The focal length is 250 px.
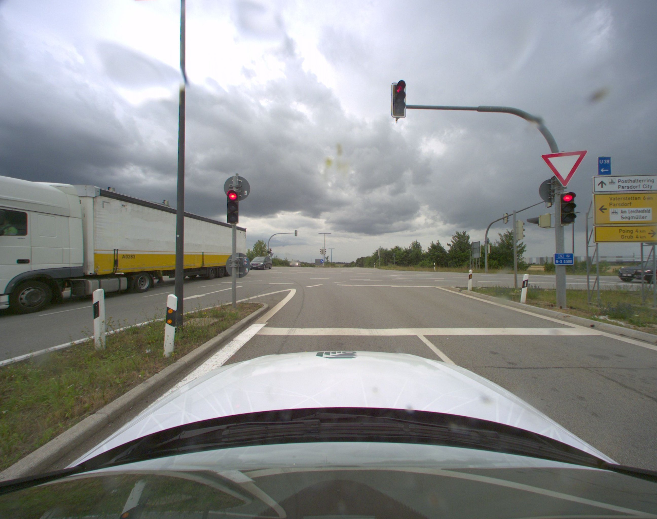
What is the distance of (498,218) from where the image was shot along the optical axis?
26101mm

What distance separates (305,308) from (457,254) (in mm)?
39679

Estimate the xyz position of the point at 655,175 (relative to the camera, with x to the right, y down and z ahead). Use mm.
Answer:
(10959, -2780, 8368)

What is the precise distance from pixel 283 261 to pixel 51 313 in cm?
5358

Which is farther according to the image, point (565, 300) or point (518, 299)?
point (565, 300)

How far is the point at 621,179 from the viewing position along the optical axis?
8.45 meters

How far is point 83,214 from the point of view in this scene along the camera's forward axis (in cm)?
843

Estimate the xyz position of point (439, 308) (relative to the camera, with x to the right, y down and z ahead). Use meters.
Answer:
(3.28, 1.51, 7.54)

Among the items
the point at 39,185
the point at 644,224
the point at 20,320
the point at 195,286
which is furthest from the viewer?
the point at 195,286

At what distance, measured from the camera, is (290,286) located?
13.0 m

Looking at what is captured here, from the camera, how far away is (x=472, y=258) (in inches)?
1508

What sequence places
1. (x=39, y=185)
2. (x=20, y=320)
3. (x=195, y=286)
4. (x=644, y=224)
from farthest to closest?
(x=195, y=286), (x=644, y=224), (x=39, y=185), (x=20, y=320)

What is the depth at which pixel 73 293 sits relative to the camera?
823 cm

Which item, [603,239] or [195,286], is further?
[195,286]

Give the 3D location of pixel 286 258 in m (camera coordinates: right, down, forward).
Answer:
(-12.64, 0.24, 67.02)

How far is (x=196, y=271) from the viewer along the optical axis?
53.4ft

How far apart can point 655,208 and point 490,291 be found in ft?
18.6

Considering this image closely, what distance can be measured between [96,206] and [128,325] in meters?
6.18

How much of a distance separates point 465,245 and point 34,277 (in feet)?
150

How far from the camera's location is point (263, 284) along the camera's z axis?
13847 millimetres

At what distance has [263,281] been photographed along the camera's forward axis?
1571cm

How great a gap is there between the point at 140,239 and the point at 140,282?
1.90 m
